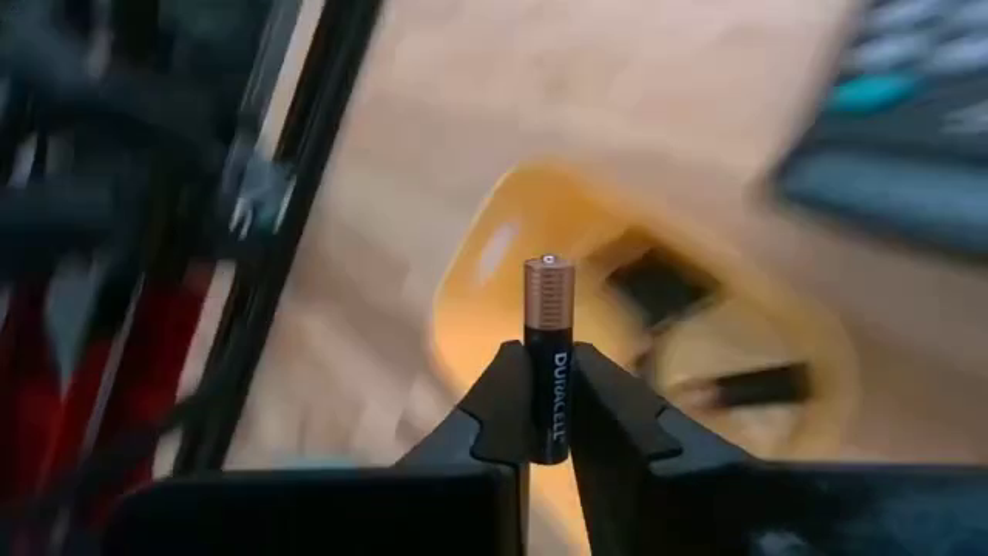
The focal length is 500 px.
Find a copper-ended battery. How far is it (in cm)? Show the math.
Location: (550, 272)
Endpoints: (549, 255), (549, 464)
Span in pixels = 464 − 255 = 209 px
Physical span ≈ 4.0 cm
Depth = focal length × physical span ÷ span in pixels = 500 × 4.0 ÷ 209 = 9.6 cm
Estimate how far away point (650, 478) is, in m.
0.056
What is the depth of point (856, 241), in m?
0.181
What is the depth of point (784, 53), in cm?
20.7
